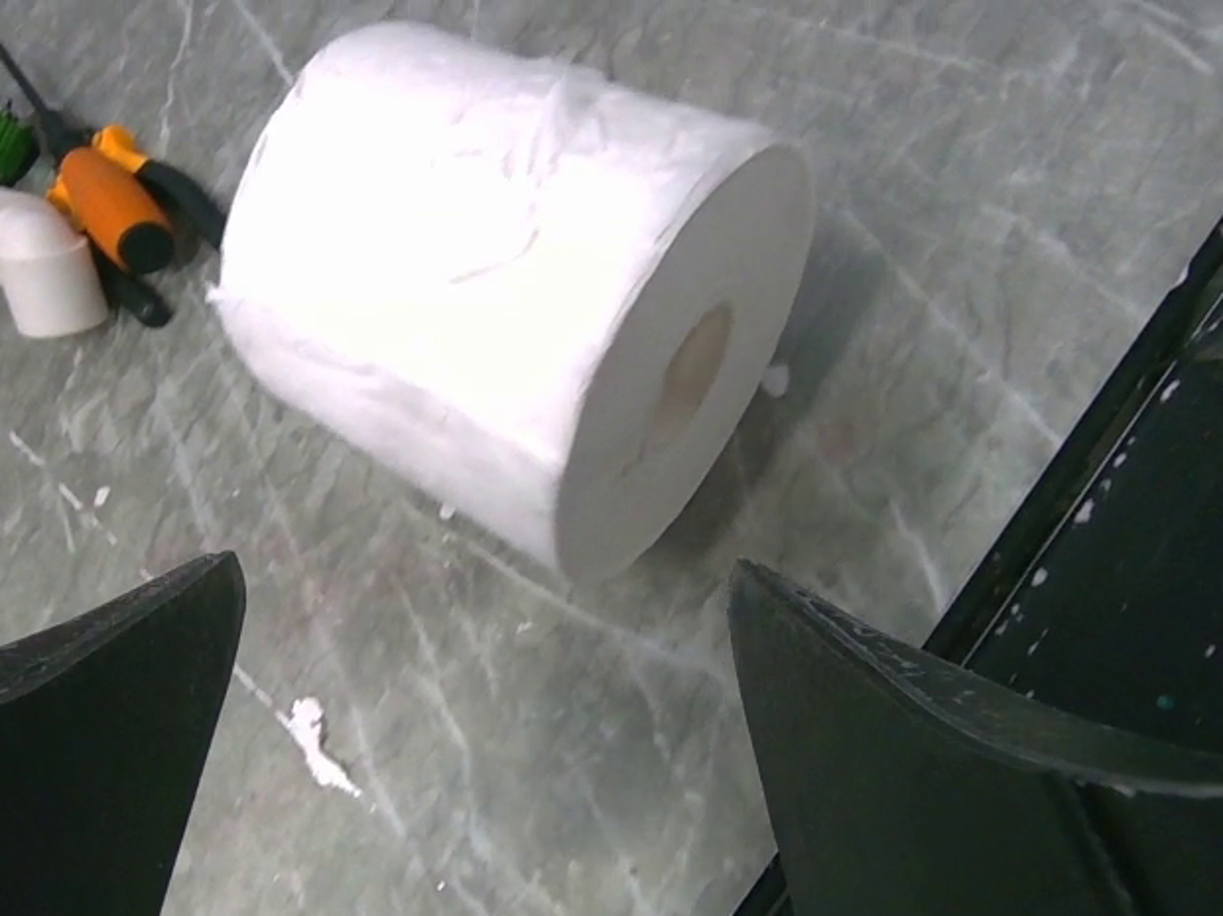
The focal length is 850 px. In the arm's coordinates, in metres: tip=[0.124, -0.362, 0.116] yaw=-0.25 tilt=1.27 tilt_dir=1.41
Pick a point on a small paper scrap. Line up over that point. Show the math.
Small paper scrap: pixel (302, 723)
Where the gripper would land: (597, 666)
Gap right in the picture ≈ -0.094 m
Gap up in the picture ≈ -0.015 m
Picture right, in the arm's axes = (cos(yaw), sin(yaw)) = (cos(-0.25), sin(-0.25)) = (0.969, -0.247)
Picture up, in the arm's axes = (-sin(yaw), cos(yaw)) = (0.247, 0.969)
Move = gap right × picture right + gap up × picture up = -0.094 × (0.969, -0.247) + (-0.015) × (0.247, 0.969) = (-0.095, 0.009) m
New position = tip + move = (0.124, -0.362) + (-0.095, 0.009) = (0.029, -0.353) m
Length of the move = √((-0.095)² + 0.009²) = 0.095 m
Lined up already (within 0.02 m)? 0.095 ≥ 0.02, so no
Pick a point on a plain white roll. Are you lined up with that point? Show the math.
Plain white roll: pixel (516, 237)
Where the gripper would land: (597, 666)
Gap right in the picture ≈ 0.009 m (measured in the arm's xy plane; from this camera angle, the point appears left of the landing spot)
Gap up in the picture ≈ 0.061 m
Picture right, in the arm's axes = (cos(yaw), sin(yaw)) = (cos(-0.25), sin(-0.25)) = (0.969, -0.247)
Picture up, in the arm's axes = (-sin(yaw), cos(yaw)) = (0.247, 0.969)
Move = gap right × picture right + gap up × picture up = 0.009 × (0.969, -0.247) + 0.061 × (0.247, 0.969) = (0.024, 0.057) m
New position = tip + move = (0.124, -0.362) + (0.024, 0.057) = (0.148, -0.305) m
Length of the move = √(0.024² + 0.057²) = 0.062 m
Lined up (within 0.02 m)? 0.062 ≥ 0.02, so no
